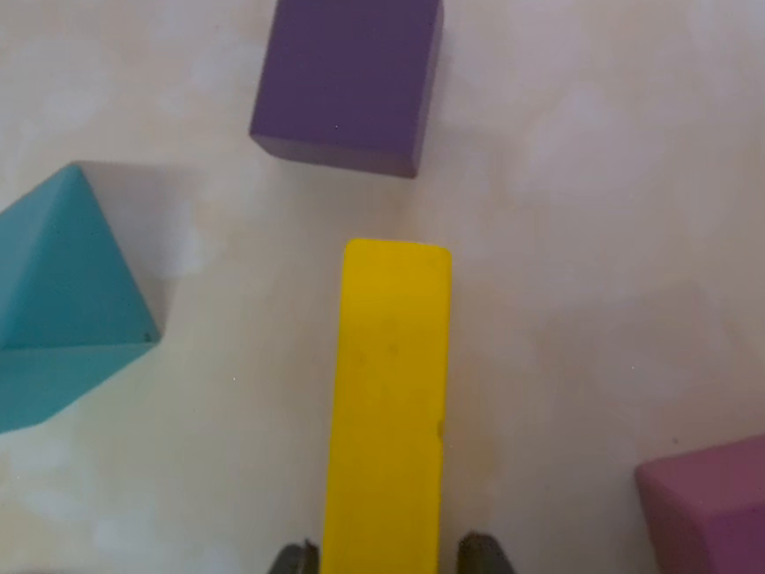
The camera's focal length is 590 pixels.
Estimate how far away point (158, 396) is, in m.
0.114
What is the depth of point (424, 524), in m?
0.083
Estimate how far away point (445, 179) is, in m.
0.112
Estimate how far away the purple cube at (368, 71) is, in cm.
10.4
